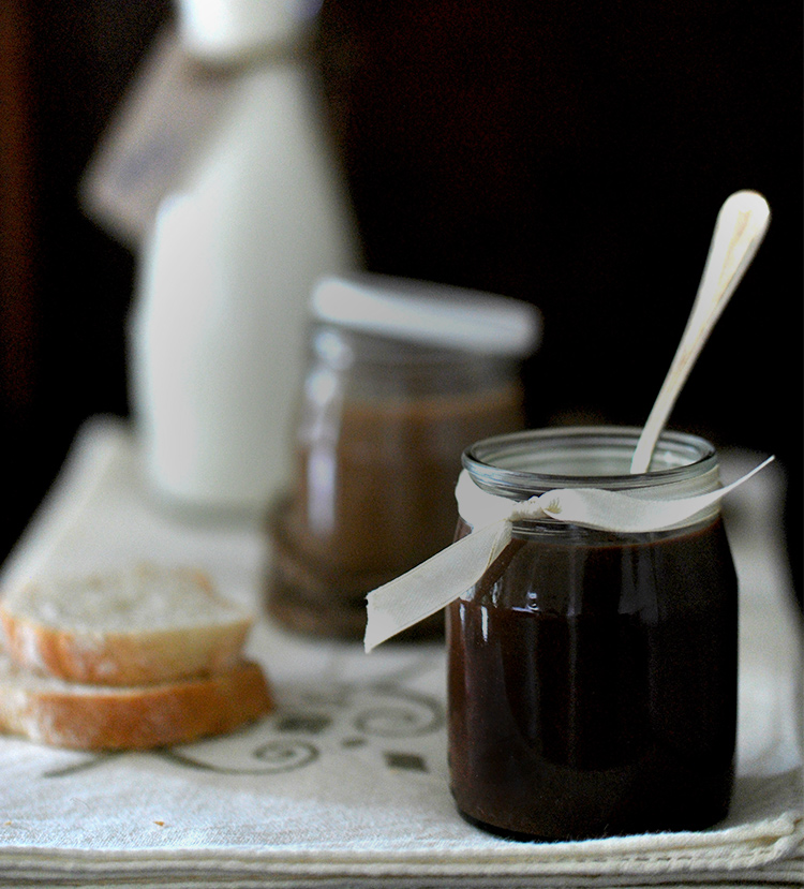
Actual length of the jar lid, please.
It's 0.075 meters long.

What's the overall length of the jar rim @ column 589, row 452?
Probably 0.059 meters.

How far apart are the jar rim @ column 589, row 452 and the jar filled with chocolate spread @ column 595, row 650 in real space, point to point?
My estimate is 0.064 meters.

